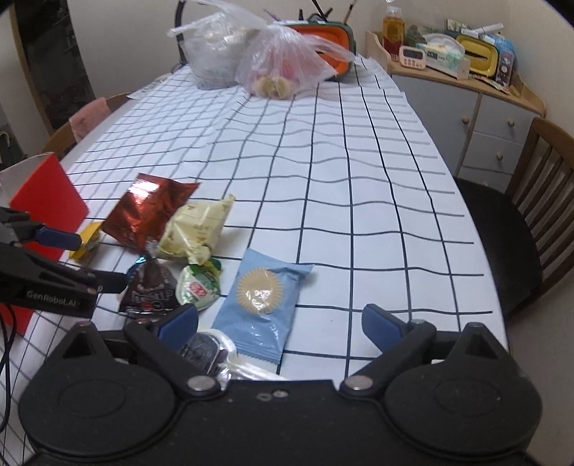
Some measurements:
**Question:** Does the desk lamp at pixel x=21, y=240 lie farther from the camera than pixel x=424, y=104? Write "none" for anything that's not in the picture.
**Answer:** none

**Question:** Where in the image do you see a yellow sachet, and how far from the camera (in millimeters)? Write "none" for anything that's not in the picture.
**Answer:** x=88, y=240, 230 millimetres

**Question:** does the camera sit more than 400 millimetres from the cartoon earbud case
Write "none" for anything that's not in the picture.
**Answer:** none

**Question:** How much distance separates the camera from the chocolate pouch at pixel x=150, y=290, in millimeters? Leave out the unit. Write "none" for anything that's not in the picture.
**Answer:** 192

**Question:** What distance separates pixel x=193, y=208 from the light blue packet at pixel x=261, y=301, in millimeters? Leave out the unit. Write "none" for anything that's not in the picture.
**Answer:** 98

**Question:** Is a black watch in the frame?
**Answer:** nope

**Question:** depth from camera for pixel x=139, y=334
In millimeters, please. Leave out the unit.
**Answer:** 75

